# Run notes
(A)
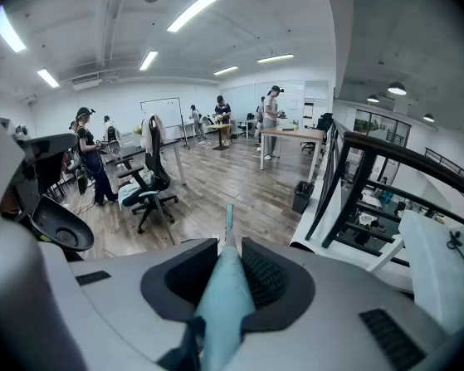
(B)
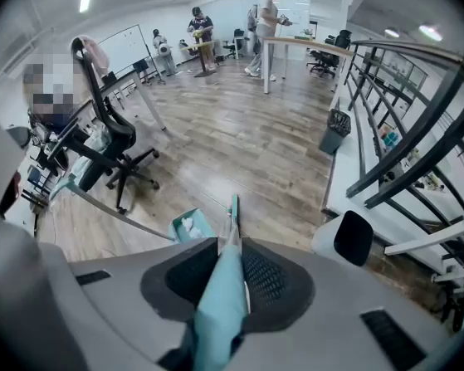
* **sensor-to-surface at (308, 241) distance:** 66 cm
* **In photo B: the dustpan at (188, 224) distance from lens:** 78 cm
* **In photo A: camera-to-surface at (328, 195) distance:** 70 cm
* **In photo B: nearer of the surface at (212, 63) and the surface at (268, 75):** the surface at (268, 75)
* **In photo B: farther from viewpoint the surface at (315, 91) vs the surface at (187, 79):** the surface at (187, 79)
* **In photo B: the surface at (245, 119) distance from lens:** 122 cm
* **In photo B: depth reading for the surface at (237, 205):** 81 cm
